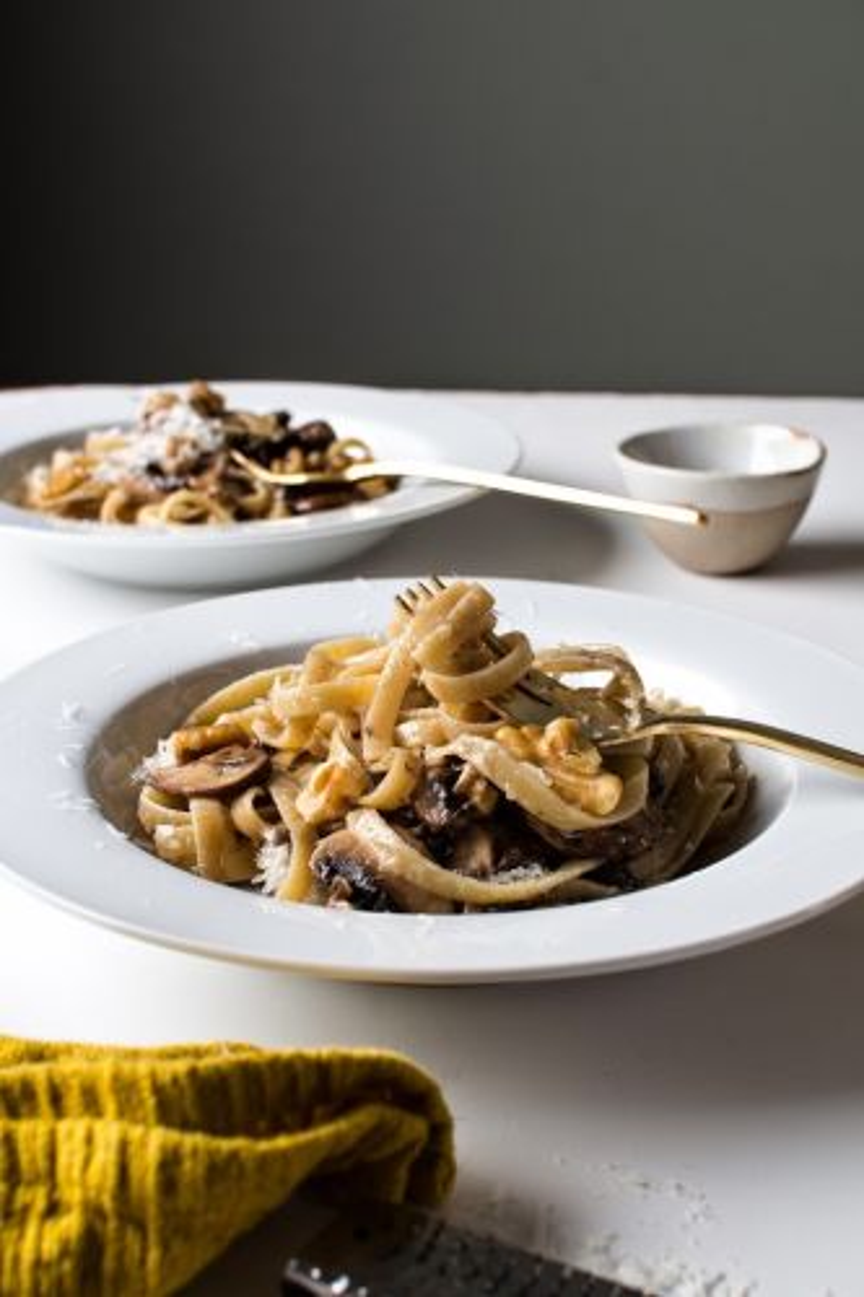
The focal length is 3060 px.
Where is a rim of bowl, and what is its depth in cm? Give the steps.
Pixel: (722, 473)
Edge pixels: (616, 450), (826, 452)
Size in the image = sqrt((826 - 616)^2 + (452 - 450)^2) = 210 px
Real size: about 8.3 cm
Distance from the camera = focal length * real size / size in the image = 3060 * 8.3 / 210 = 120.9 cm
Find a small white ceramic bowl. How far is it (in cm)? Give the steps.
Pixel: (725, 488)
Edge pixels: (626, 483), (810, 494)
Size in the image = sqrt((810 - 626)^2 + (494 - 483)^2) = 184 px
Real size: about 7.1 cm
Distance from the camera = focal length * real size / size in the image = 3060 * 7.1 / 184 = 118.1 cm
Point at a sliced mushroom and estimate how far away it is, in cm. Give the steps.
Pixel: (367, 878)
Edge pixels: (315, 849), (447, 911)
Size in the image = sqrt((447 - 315)^2 + (911 - 849)^2) = 146 px
Real size: about 4.2 cm
Distance from the camera = focal length * real size / size in the image = 3060 * 4.2 / 146 = 88.0 cm
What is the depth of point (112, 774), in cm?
96.3
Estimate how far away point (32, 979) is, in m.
0.870
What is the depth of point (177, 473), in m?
1.281
